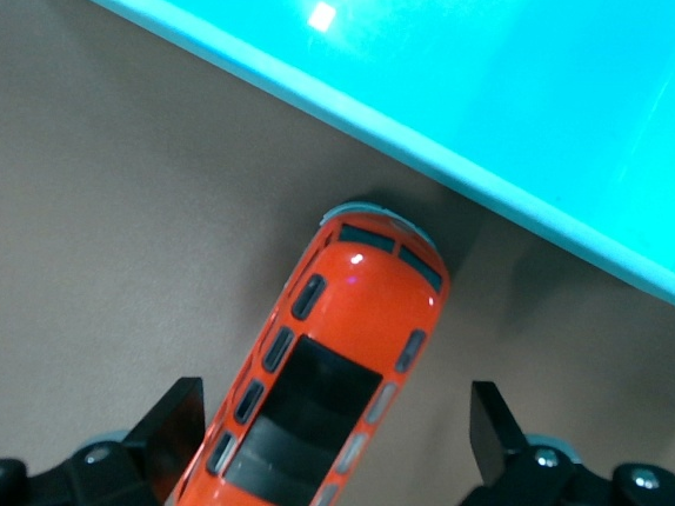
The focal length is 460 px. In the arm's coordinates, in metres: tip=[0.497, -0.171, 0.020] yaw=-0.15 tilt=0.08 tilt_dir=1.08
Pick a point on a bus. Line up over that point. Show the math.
Bus: at (327, 384)
Where the gripper would land: (340, 391)
Offset right in the image: about -0.003 m
Offset up in the image: about 0.014 m
Image right, in the arm's axes = (cos(yaw), sin(yaw)) = (cos(-0.15), sin(-0.15)) = (0.989, -0.149)
Image up, in the arm's axes = (-sin(yaw), cos(yaw)) = (0.149, 0.989)
Move = offset right * image right + offset up * image up = -0.003 * (0.989, -0.149) + 0.014 * (0.149, 0.989) = (-0.001, 0.014) m
Goal = tip + move = (0.497, -0.171) + (-0.001, 0.014) = (0.496, -0.157) m
Distance to move = sqrt((-0.001)^2 + 0.014^2) = 0.014 m
Lined up before moving (within 0.02 m)? 0.014 < 0.02, so yes
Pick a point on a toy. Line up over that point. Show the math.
Toy: at (336, 440)
Where the gripper would land: (340, 391)
Offset right in the image: about 0.000 m
Offset up in the image: about -0.004 m
Image right, in the arm's axes = (cos(yaw), sin(yaw)) = (cos(-0.15), sin(-0.15)) = (0.989, -0.149)
Image up, in the arm's axes = (-sin(yaw), cos(yaw)) = (0.149, 0.989)
Move = offset right * image right + offset up * image up = 0.000 * (0.989, -0.149) + (-0.004) * (0.149, 0.989) = (-0.001, -0.004) m
Goal = tip + move = (0.497, -0.171) + (-0.001, -0.004) = (0.496, -0.175) m
Distance to move = sqrt((-0.001)^2 + (-0.004)^2) = 0.004 m
Lined up before moving (within 0.02 m)? 0.004 < 0.02, so yes
